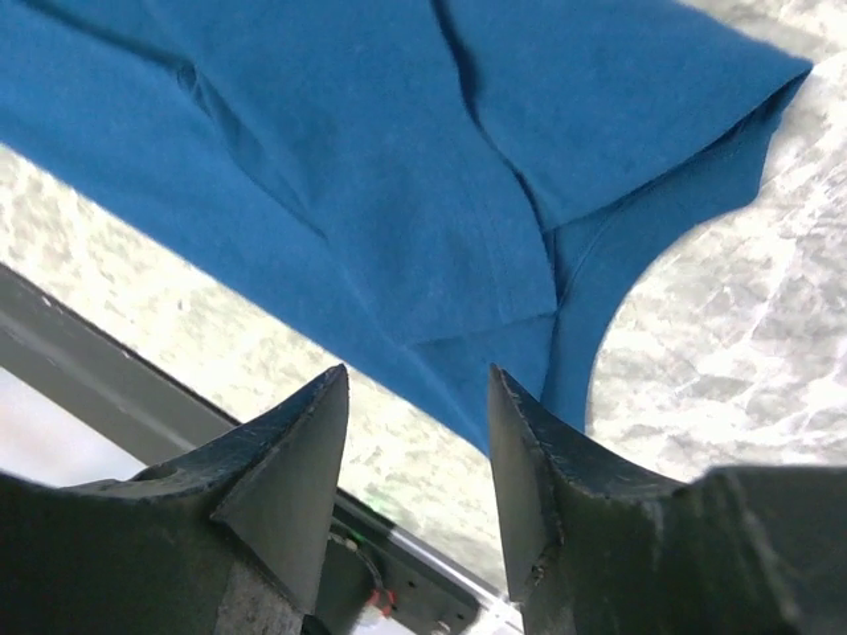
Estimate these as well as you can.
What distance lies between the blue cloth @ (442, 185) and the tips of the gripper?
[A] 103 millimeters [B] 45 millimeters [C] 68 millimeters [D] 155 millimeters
A
